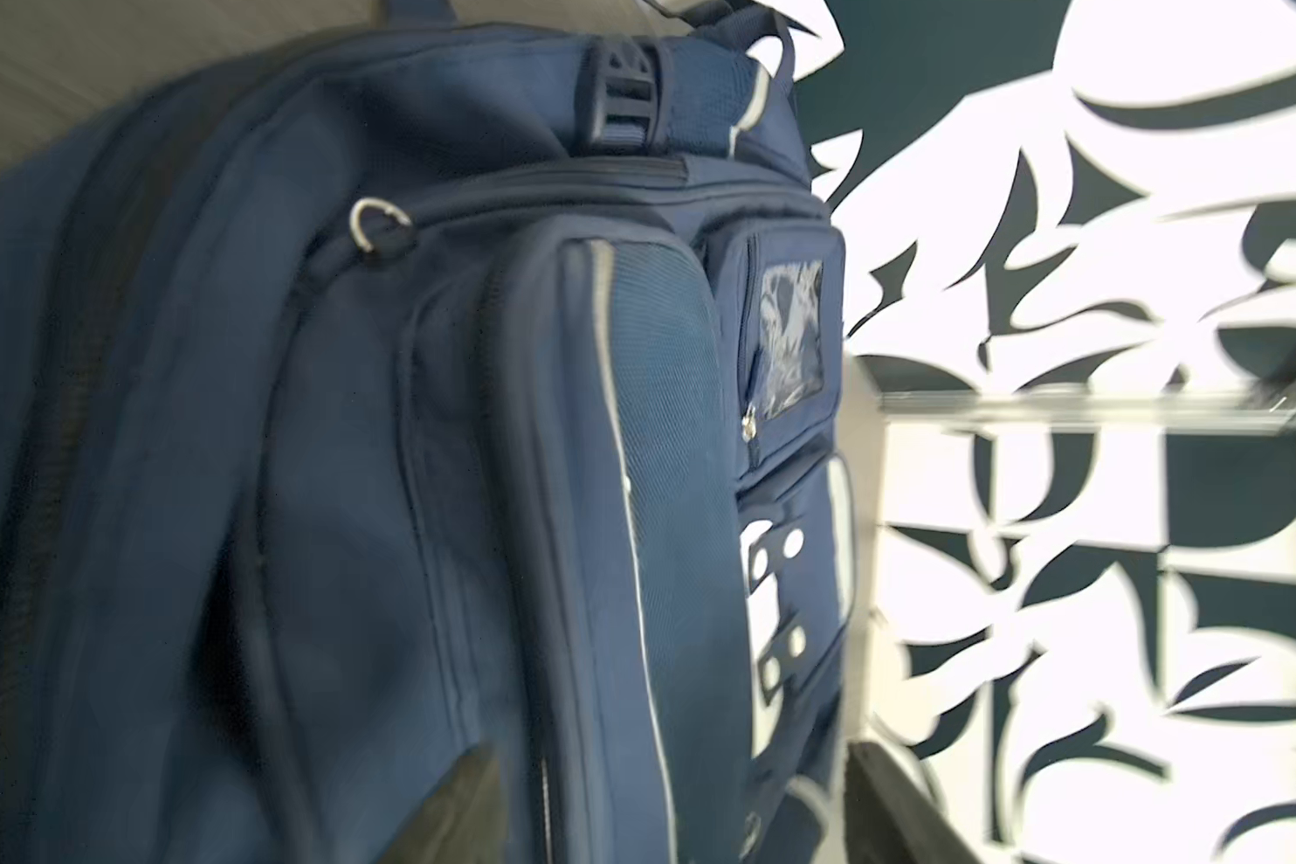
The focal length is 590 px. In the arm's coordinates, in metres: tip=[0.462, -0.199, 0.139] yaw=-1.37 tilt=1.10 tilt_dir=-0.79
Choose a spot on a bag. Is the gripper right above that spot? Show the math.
Bag: pixel (318, 423)
Spot straight below the gripper: (461, 724)
Error right in the picture ≈ -0.021 m
Error up in the picture ≈ 0.056 m
Picture right, in the arm's axes = (cos(yaw), sin(yaw)) = (cos(-1.37), sin(-1.37)) = (0.199, -0.980)
Picture up, in the arm's axes = (-sin(yaw), cos(yaw)) = (0.980, 0.199)
Move = error right × picture right + error up × picture up = -0.021 × (0.199, -0.980) + 0.056 × (0.980, 0.199) = (0.051, 0.032) m
New position = tip + move = (0.462, -0.199) + (0.051, 0.032) = (0.513, -0.167) m
Length of the move = √(0.051² + 0.032²) = 0.060 m
Lined up (within 0.02 m)? 0.060 ≥ 0.02, so no
